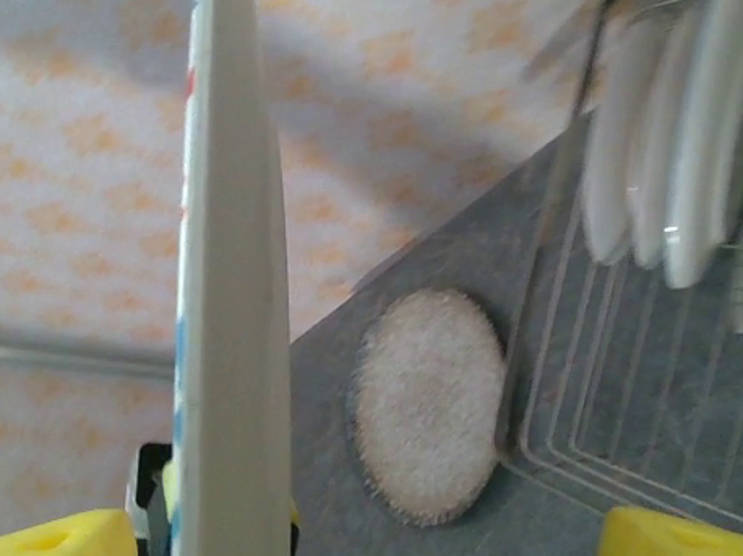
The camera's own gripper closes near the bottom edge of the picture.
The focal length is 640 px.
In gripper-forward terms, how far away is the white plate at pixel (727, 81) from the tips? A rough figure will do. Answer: The white plate at pixel (727, 81) is 11 inches ahead.
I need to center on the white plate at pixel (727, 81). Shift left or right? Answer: The answer is right.
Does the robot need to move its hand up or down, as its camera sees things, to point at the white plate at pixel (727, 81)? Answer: Up in the wrist-cam view.
